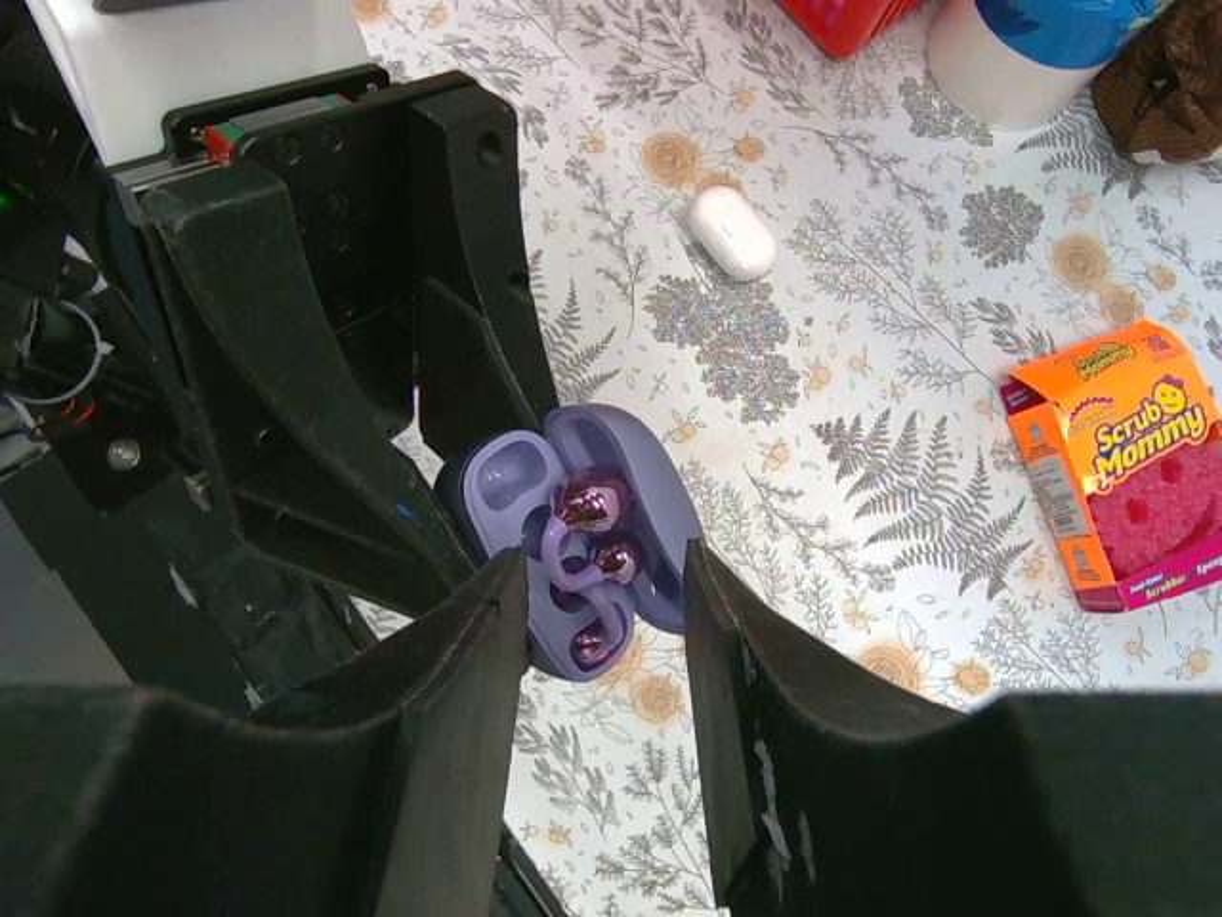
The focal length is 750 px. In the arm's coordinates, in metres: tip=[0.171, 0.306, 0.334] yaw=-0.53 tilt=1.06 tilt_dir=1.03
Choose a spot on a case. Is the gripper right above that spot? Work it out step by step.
Case: pixel (499, 488)
Going straight down, the gripper lands at: (603, 568)
Error right in the image ≈ -0.023 m
Error up in the image ≈ 0.018 m
Image right, in the arm's axes = (cos(yaw), sin(yaw)) = (cos(-0.53), sin(-0.53)) = (0.863, -0.506)
Image up, in the arm's axes = (-sin(yaw), cos(yaw)) = (0.506, 0.863)
Move = error right × image right + error up × image up = -0.023 × (0.863, -0.506) + 0.018 × (0.506, 0.863) = (-0.011, 0.027) m
Target = tip + move = (0.171, 0.306) + (-0.011, 0.027) = (0.160, 0.333) m
Length of the move = √((-0.011)² + 0.027²) = 0.029 m
Lined up (within 0.02 m)? 0.029 ≥ 0.02, so no
